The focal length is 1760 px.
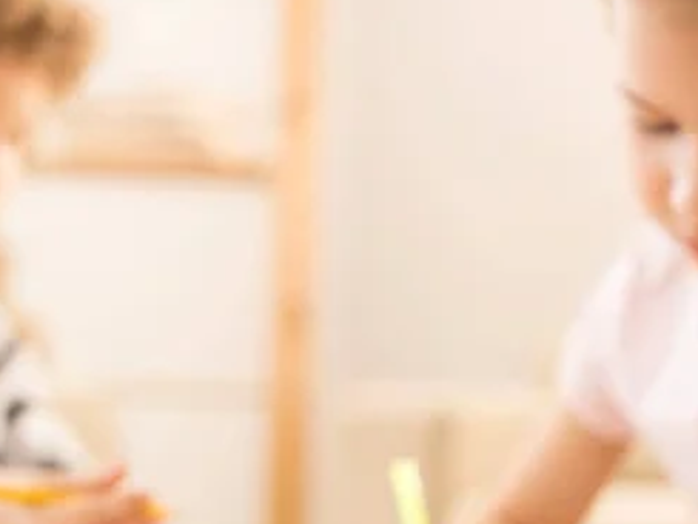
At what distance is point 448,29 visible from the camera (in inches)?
143

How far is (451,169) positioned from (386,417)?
122cm

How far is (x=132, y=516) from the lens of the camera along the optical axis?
0.99 metres

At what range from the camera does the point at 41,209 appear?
11.3 ft

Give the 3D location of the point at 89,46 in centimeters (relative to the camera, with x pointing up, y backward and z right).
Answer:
(19, -154, -23)

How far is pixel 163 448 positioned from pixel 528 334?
0.77m

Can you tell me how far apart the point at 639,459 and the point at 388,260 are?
104 cm

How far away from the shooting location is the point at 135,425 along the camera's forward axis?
3468mm

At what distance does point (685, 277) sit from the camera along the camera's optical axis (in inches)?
43.1

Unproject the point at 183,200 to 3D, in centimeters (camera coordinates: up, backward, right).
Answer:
(12, -346, -32)

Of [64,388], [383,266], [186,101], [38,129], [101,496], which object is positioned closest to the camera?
[101,496]

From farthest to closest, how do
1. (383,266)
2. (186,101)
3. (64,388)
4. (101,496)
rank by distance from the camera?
(383,266), (186,101), (64,388), (101,496)

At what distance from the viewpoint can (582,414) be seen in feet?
3.66

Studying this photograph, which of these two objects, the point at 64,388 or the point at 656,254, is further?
the point at 64,388

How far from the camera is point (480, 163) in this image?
3.60m

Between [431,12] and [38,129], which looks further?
[431,12]

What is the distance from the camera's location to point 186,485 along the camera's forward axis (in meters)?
3.43

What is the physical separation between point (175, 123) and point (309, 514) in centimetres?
81

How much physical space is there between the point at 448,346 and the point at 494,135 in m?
0.44

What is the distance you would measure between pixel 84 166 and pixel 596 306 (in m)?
2.05

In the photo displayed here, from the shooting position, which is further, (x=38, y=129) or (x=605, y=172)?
(x=605, y=172)

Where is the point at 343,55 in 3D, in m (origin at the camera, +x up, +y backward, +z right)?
(0.43, -3.68, -0.01)

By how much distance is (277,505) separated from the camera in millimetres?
3228
